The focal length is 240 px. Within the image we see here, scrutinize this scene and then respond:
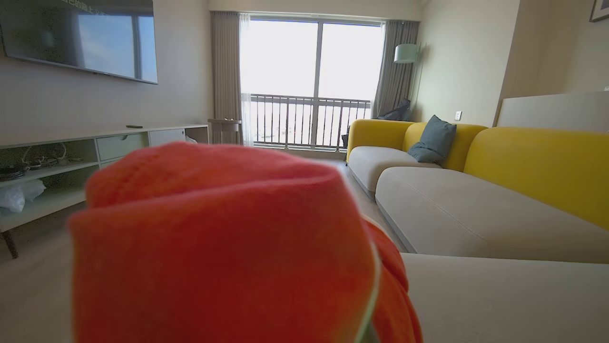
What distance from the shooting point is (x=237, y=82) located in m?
3.31

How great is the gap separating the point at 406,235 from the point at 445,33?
2.45 metres

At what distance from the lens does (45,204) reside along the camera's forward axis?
1.09 metres

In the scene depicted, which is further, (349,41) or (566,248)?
(349,41)

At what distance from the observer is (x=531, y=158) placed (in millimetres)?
1086

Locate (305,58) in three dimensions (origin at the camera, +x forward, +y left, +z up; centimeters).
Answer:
(348.4, -2.9, 166.5)

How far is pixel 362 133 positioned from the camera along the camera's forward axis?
278.5 centimetres

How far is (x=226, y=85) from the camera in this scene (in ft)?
10.94

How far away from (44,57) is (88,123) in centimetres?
47.7

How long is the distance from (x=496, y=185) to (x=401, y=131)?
1557mm

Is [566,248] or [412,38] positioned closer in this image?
[566,248]

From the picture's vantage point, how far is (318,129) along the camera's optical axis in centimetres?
375.4

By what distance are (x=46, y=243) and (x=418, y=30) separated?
410.2cm

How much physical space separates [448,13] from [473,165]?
1.92 meters

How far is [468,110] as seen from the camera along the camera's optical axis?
2052 millimetres

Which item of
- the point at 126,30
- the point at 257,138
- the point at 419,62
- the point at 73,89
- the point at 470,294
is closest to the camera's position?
the point at 470,294

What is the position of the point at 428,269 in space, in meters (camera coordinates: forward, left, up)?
(0.463, -0.247, -0.194)

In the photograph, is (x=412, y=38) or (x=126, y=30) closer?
(x=126, y=30)

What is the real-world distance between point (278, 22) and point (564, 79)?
10.582 ft

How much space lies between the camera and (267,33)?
3420 millimetres

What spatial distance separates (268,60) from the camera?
3.51 m

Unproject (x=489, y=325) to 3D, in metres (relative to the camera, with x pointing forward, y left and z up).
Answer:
(0.320, -0.261, -0.216)

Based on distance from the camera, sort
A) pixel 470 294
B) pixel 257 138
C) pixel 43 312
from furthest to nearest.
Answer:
pixel 257 138 → pixel 43 312 → pixel 470 294
